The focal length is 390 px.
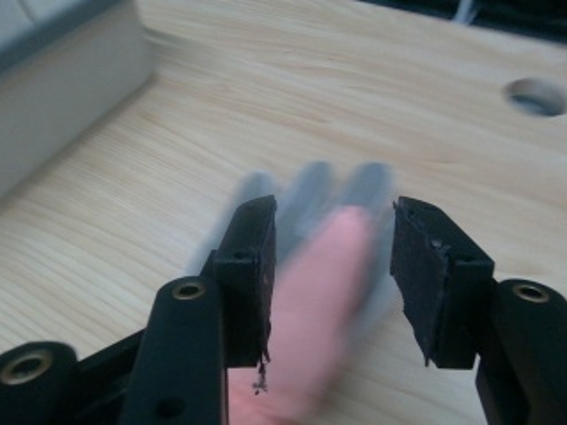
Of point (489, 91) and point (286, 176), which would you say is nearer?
point (286, 176)

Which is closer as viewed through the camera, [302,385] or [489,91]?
[302,385]

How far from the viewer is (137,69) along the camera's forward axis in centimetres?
31.7

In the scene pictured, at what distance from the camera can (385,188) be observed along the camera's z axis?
0.255 meters

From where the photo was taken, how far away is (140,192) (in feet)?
0.881

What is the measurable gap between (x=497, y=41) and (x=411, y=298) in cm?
36.2

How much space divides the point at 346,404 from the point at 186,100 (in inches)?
10.25

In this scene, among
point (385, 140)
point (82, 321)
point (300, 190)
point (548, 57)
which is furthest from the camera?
point (548, 57)

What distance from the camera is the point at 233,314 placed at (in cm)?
7.5

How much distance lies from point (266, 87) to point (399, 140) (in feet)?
0.404

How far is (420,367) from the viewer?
18.9cm

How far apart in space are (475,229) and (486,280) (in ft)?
0.599

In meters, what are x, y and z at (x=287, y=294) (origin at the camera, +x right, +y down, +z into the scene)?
(0.002, 0.036, 0.168)

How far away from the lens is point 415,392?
0.182 meters

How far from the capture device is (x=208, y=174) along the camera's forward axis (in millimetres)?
274

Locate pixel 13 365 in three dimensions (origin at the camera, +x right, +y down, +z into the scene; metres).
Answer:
(-0.038, 0.022, 0.056)

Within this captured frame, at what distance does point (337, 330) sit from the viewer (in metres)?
0.162

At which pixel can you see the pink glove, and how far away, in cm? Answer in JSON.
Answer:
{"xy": [321, 284], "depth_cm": 16.7}
